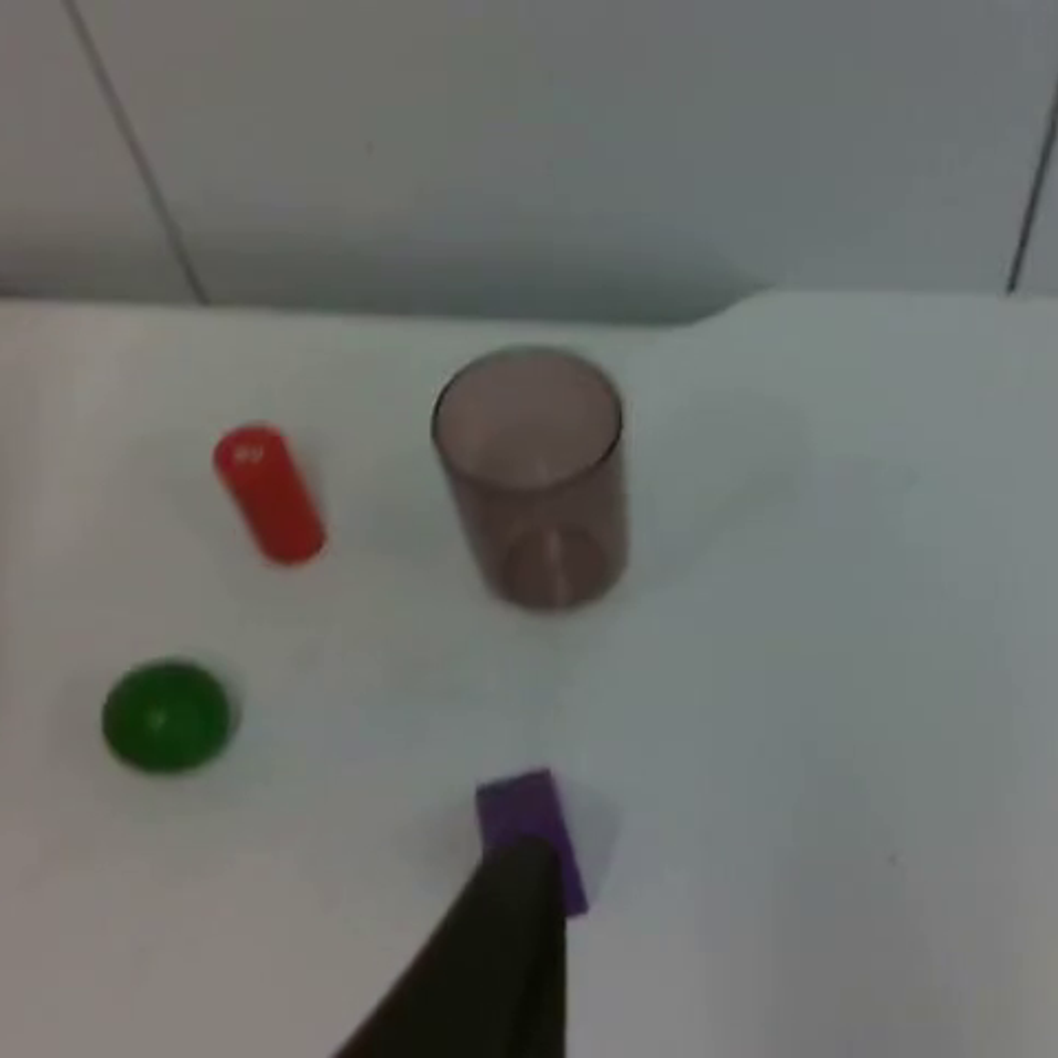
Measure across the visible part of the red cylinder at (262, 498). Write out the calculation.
Actual size ≈ 2.6 cm
Endpoints: (241, 509), (300, 480)
Size in the image = sqrt((300 - 241)^2 + (509 - 480)^2) = 66 px
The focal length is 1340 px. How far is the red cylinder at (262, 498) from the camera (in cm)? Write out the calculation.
Distance = focal length * actual size / size in the image = 1340 * 2.6 / 66 = 52.8 cm
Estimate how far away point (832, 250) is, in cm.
63.4
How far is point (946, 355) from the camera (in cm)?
62.9
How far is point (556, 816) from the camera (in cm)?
47.3
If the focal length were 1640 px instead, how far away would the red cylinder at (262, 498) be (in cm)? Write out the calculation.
Distance = focal length * actual size / size in the image = 1640 * 2.6 / 66 = 64.6 cm
